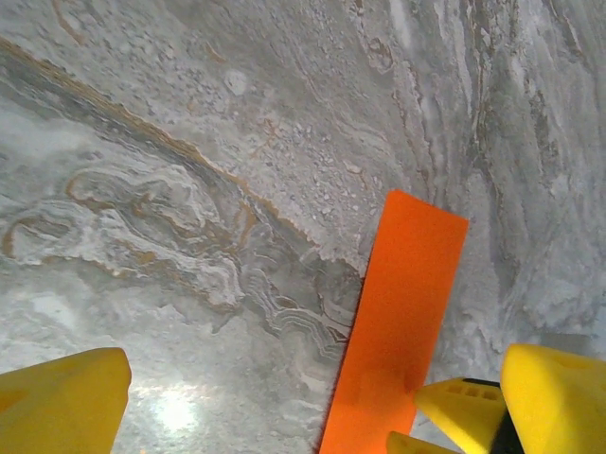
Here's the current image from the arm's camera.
The nearer to the camera, of the surface at (98, 144) and the surface at (466, 144), is the surface at (98, 144).
Of the surface at (49, 293) and the surface at (453, 150), the camera is closer to the surface at (49, 293).
The surface at (149, 216) sits 151 millimetres from the camera.
A string stretched from the surface at (49, 293) to the surface at (453, 150) would measure 258 millimetres.
Of the surface at (44, 228) and the surface at (413, 327), the one nearer the lens is the surface at (44, 228).
